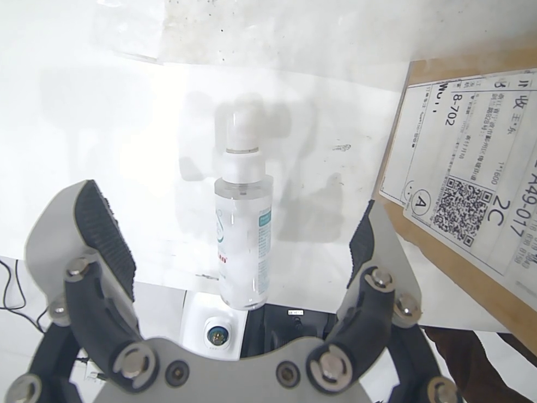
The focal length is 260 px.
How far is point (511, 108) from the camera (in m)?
0.098
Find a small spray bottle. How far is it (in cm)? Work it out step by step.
Location: (245, 188)
Edge pixels: (215, 206), (271, 208)
Span in the image = √((271 - 215)² + (208 - 206)²) = 56 px
Actual span ≈ 3.6 cm
Distance = focal length · actual span / span in the image = 260 · 3.6 / 56 = 16.7 cm
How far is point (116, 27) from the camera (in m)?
0.161
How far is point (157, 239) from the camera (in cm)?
21.4
